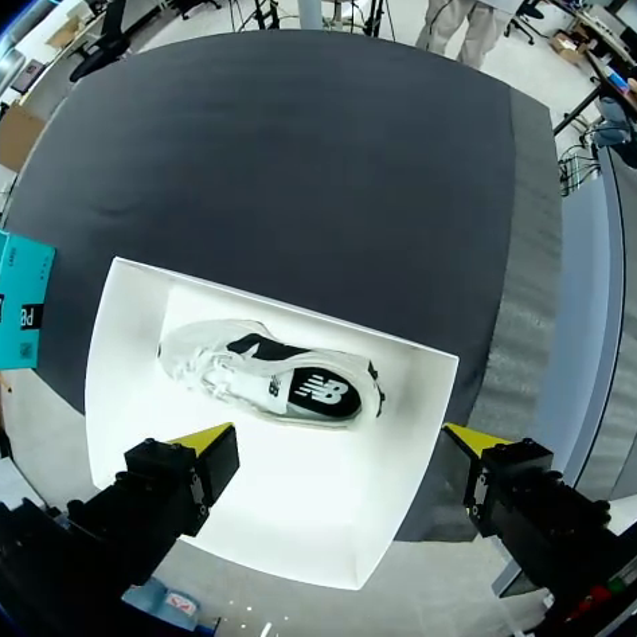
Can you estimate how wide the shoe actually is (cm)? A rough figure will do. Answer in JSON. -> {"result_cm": 8}
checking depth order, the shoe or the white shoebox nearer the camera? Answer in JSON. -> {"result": "shoe"}
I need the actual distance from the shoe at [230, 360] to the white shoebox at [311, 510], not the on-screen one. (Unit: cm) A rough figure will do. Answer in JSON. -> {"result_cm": 27}
